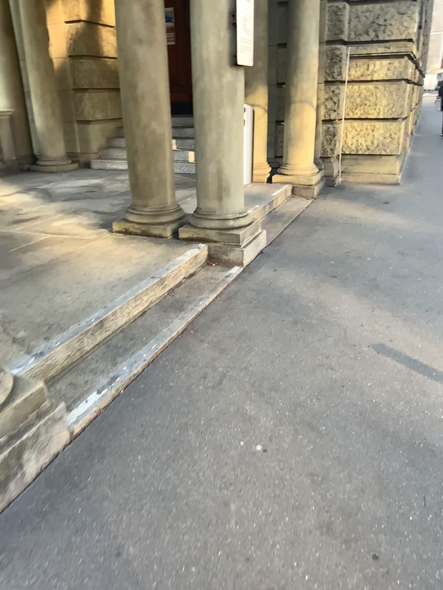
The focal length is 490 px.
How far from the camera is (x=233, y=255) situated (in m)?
4.14

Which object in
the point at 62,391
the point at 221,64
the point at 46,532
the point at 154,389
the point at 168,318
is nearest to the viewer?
the point at 46,532

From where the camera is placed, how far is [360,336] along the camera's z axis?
3.01 m

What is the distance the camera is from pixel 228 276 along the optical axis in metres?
3.86

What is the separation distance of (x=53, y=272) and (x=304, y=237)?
244cm

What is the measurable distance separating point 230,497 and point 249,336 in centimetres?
126

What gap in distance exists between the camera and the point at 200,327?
3.11m

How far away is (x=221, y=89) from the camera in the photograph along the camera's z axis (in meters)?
3.84

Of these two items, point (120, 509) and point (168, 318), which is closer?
point (120, 509)

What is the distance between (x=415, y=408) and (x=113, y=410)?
1.43 meters

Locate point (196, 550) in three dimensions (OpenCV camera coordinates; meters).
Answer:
(-0.08, 0.88, 1.65)

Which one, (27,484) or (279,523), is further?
(27,484)

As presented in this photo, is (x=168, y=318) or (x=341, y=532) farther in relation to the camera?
(x=168, y=318)

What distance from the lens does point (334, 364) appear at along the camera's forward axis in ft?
8.95

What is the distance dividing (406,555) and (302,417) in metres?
0.77

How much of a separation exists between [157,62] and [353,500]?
3564 mm

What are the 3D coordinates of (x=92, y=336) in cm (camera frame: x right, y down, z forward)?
(-72, 27, 275)

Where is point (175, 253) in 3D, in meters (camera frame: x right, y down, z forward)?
(-0.36, -0.28, 3.94)

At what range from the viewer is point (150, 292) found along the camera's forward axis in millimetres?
3305

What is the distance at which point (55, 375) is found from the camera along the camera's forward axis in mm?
2184

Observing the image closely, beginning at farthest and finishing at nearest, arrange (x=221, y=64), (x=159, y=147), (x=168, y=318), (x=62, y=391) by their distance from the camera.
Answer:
(x=159, y=147), (x=221, y=64), (x=168, y=318), (x=62, y=391)

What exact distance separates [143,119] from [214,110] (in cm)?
65

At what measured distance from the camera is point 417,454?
2.06 meters
